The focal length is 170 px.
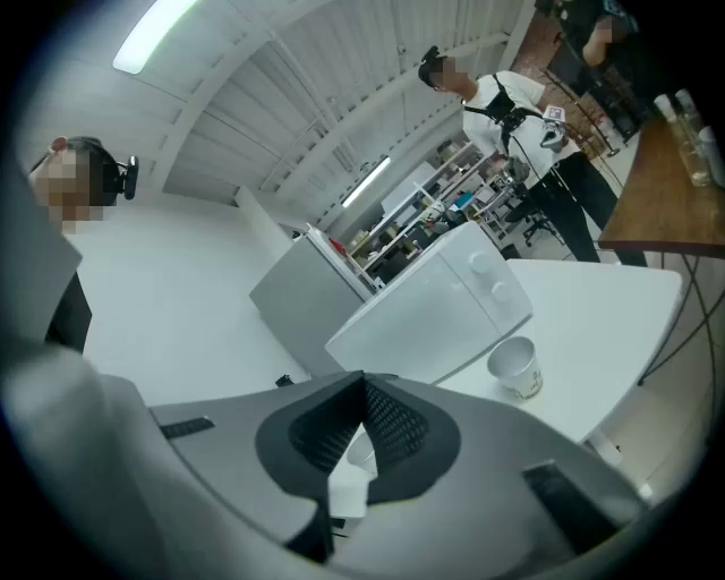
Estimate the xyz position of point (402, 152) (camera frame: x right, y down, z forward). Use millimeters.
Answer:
(888, -3070, 3216)

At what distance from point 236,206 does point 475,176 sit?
4424 mm

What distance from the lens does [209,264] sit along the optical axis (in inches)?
37.22

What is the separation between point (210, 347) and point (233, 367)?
15.7 centimetres

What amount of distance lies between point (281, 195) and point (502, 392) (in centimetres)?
293.0

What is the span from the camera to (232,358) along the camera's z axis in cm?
70.3

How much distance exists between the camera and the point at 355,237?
3.992m

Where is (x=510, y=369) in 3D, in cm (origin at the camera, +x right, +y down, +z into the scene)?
(24.1, 13.5, 21.3)

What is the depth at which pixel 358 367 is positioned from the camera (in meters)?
0.425

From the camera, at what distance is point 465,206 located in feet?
9.187

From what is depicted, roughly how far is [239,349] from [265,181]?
2.197 metres

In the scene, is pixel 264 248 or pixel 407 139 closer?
pixel 264 248

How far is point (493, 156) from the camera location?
2542mm

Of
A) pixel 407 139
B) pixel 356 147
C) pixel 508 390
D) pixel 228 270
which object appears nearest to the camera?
pixel 508 390

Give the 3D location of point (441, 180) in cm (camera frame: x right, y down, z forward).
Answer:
(165.2, -227.9, 309.4)

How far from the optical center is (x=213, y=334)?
0.701 meters

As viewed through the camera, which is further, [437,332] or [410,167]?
[410,167]

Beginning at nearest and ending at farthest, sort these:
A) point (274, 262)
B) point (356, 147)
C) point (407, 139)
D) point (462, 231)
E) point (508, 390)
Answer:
point (508, 390)
point (462, 231)
point (274, 262)
point (356, 147)
point (407, 139)

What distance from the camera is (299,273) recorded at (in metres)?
0.890

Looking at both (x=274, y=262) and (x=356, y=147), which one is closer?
(x=274, y=262)

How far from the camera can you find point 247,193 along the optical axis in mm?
1662

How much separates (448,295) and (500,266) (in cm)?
12.5

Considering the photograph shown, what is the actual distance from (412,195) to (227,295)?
3580 millimetres
